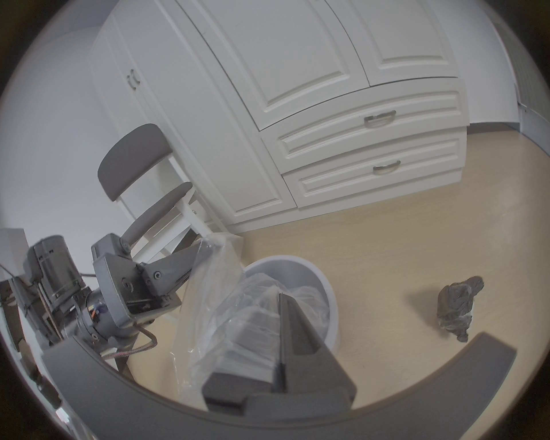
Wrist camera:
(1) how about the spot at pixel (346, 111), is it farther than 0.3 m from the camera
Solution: yes
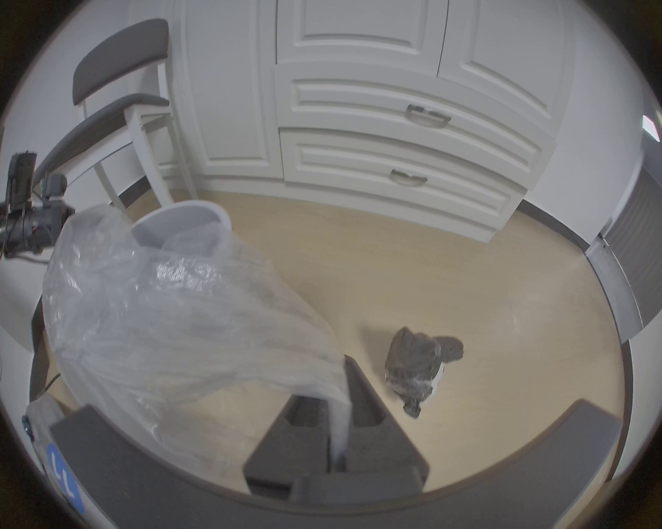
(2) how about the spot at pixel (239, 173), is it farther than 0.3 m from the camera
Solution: yes
